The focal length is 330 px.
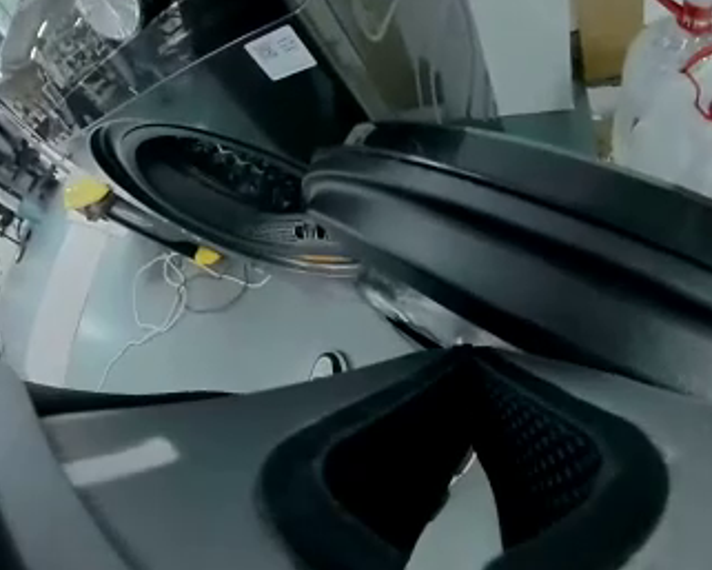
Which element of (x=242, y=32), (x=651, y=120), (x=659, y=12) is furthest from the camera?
(x=659, y=12)

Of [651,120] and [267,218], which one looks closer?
[651,120]

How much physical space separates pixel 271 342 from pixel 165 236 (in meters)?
0.492

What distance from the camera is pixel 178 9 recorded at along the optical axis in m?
0.167

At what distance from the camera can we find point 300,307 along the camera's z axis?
1023mm

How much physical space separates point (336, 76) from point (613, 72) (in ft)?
3.412

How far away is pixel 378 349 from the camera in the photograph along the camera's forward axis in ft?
2.857

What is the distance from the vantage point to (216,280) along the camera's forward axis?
1.233 meters

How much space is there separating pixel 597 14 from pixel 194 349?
1623 mm

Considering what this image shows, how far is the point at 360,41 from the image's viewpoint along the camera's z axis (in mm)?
209

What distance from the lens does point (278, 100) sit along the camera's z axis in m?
0.235

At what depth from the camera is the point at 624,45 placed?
57.5 cm

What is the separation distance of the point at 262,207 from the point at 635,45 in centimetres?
86.5

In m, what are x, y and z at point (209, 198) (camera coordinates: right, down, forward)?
(-0.282, -0.149, 0.639)

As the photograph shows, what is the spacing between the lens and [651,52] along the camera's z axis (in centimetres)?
37.9

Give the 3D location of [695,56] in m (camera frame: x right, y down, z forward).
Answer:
(0.459, -0.298, 0.231)

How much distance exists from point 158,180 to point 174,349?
34.13 inches

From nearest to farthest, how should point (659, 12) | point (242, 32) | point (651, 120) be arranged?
point (242, 32) < point (651, 120) < point (659, 12)

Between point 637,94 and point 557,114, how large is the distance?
326 mm

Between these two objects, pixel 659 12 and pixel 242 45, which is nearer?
pixel 242 45

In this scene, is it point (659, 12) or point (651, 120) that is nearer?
point (651, 120)

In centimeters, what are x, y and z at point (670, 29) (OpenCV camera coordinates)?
(57.6, -46.4, 32.0)

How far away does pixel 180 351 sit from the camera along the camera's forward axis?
1238 mm
